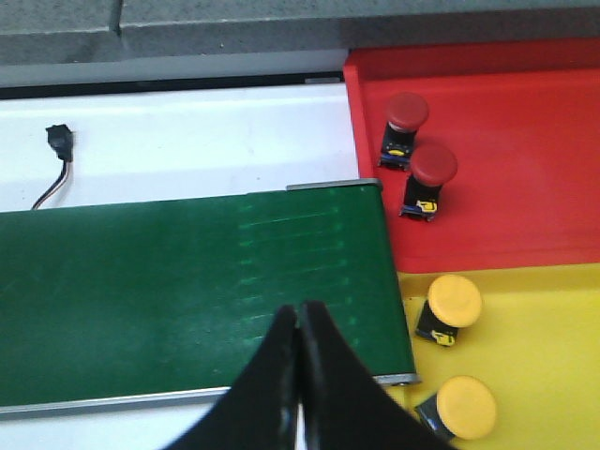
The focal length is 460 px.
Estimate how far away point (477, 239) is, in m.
0.423
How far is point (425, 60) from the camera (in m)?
0.487
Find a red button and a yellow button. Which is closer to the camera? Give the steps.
Red button: pixel (407, 107), depth ~ 40.0 cm
Yellow button: pixel (465, 400), depth ~ 29.5 cm
Comparison: 29.5 < 40.0
Answer: yellow button
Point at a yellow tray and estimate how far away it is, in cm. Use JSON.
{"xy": [532, 346], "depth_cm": 38.1}
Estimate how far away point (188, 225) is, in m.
0.361
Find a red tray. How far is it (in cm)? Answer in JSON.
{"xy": [516, 105], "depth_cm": 49.4}
